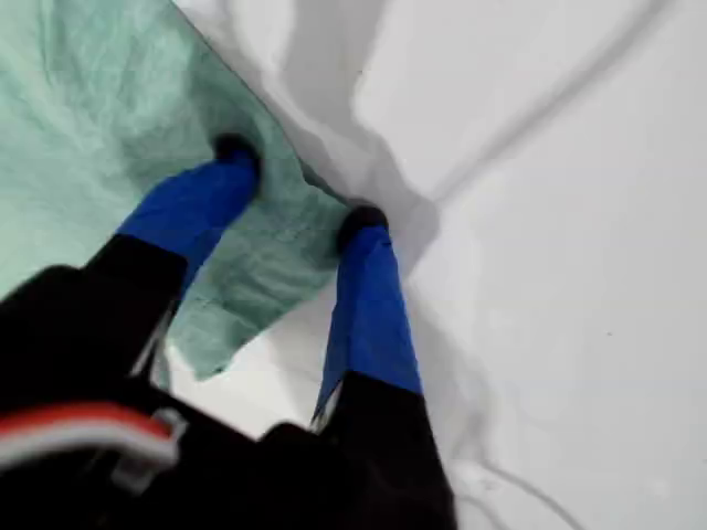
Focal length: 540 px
Q1. Which is further off, the surface at (x=699, y=264) or the surface at (x=559, y=367)?
A1. surface at (x=559, y=367)

Q2. Let me check the distance from the surface at (x=559, y=367) to the surface at (x=556, y=244). In metres, please.
A2. 0.064

Q3. Would you say the surface at (x=533, y=451) or the surface at (x=692, y=213) is farther from the camera?
A3. surface at (x=533, y=451)

Q4. How much distance separates the camera from the surface at (x=563, y=25) in metres?
A4. 0.185

Q5. Can you tell if the surface at (x=466, y=372) is closer to the camera than the surface at (x=556, y=244)? (Y/N)
A5. N

Q6. Not the pixel distance, the real one: how far is the surface at (x=466, y=372) from the surface at (x=692, y=213) in metres?
A6. 0.120

